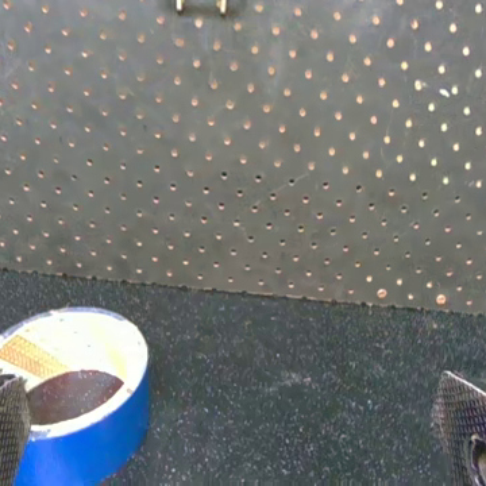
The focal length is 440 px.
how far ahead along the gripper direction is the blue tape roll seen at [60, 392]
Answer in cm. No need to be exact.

12

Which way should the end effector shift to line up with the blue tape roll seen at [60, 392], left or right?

left

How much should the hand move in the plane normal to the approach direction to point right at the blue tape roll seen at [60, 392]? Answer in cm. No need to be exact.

11 to the left / 14 down

